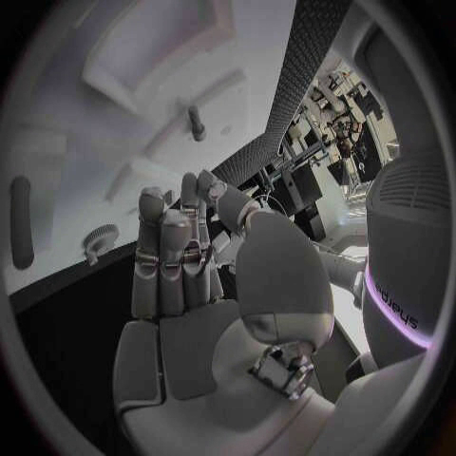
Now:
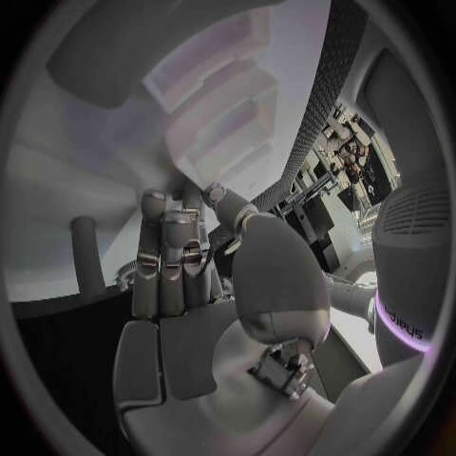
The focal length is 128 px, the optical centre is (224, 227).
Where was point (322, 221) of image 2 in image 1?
[310, 191]
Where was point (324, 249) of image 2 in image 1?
[311, 219]
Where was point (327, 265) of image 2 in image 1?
[313, 234]
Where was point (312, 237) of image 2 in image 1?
[299, 205]
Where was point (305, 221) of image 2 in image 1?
[293, 189]
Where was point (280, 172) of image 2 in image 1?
[264, 125]
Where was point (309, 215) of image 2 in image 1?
[297, 183]
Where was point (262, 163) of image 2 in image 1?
[237, 101]
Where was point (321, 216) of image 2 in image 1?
[310, 185]
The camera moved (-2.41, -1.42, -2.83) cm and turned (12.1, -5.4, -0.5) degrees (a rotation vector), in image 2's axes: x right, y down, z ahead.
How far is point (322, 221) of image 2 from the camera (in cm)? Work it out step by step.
In image 1: (310, 191)
Lens distortion: too large to triangulate
Depth ≈ 100.9 cm
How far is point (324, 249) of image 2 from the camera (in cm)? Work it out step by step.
In image 1: (311, 219)
Lens distortion: too large to triangulate
Depth ≈ 276.7 cm
